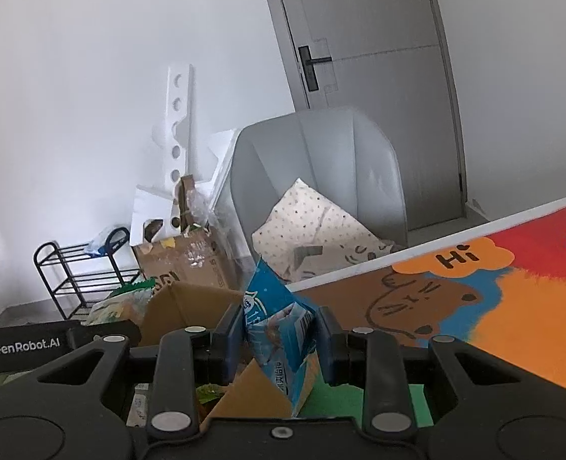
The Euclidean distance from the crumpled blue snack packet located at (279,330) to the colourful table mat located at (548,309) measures 1.1 feet.
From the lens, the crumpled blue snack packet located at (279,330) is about 0.4 feet away.
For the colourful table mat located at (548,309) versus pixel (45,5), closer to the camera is the colourful table mat located at (548,309).
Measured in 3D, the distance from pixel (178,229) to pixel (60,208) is 2.6 feet.
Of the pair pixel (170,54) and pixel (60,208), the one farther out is pixel (60,208).
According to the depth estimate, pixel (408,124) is 6.0 feet from the camera.
